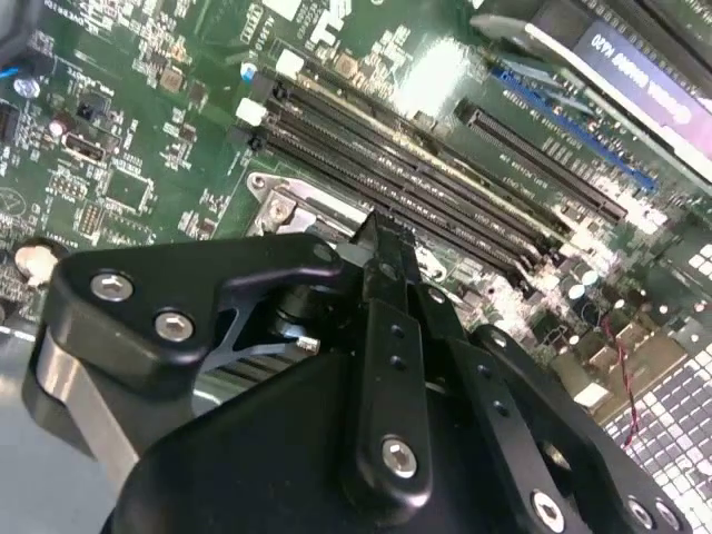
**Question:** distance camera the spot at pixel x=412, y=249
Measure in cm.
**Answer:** About 15.4 cm.

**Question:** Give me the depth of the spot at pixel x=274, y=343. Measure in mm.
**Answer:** The camera is 110 mm from the spot at pixel x=274, y=343.

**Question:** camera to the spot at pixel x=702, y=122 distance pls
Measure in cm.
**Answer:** That's 11.4 cm.

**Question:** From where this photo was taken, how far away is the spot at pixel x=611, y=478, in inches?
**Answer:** 3.4 in.

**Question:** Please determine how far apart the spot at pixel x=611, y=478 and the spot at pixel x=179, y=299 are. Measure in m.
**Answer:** My estimate is 0.089 m.

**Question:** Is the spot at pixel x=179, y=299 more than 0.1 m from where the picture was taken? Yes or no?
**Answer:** no

